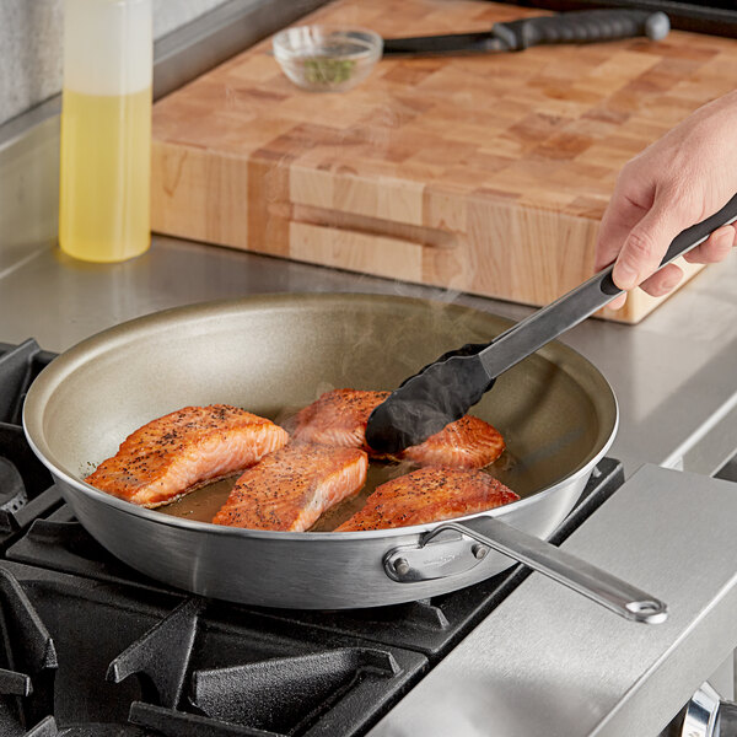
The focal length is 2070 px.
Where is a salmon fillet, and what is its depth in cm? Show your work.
Pixel: (353, 421)
Endpoints: (299, 414), (500, 451)
Size in the image = sqrt((500 - 299)^2 + (451 - 414)^2) = 204 px
True size ≈ 12.4 cm
Distance = focal length * true size / size in the image = 2070 * 12.4 / 204 = 125.8 cm
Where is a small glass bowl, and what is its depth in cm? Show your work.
Pixel: (327, 57)
Endpoints: (274, 55), (380, 57)
Size in the image = sqrt((380 - 274)^2 + (57 - 55)^2) = 106 px
True size ≈ 8.7 cm
Distance = focal length * true size / size in the image = 2070 * 8.7 / 106 = 169.9 cm
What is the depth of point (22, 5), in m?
1.57
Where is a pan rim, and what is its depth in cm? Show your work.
Pixel: (219, 312)
Endpoints: (27, 401), (617, 420)
Size in the image = sqrt((617 - 27)^2 + (420 - 401)^2) = 590 px
True size ≈ 35.0 cm
Distance = focal length * true size / size in the image = 2070 * 35.0 / 590 = 122.8 cm
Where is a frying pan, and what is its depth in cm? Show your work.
Pixel: (294, 374)
Endpoints: (23, 418), (593, 462)
Size in the image = sqrt((593 - 23)^2 + (462 - 418)^2) = 572 px
True size ≈ 34.5 cm
Distance = focal length * true size / size in the image = 2070 * 34.5 / 572 = 124.9 cm
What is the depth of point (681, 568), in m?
1.17
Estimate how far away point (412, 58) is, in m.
1.78
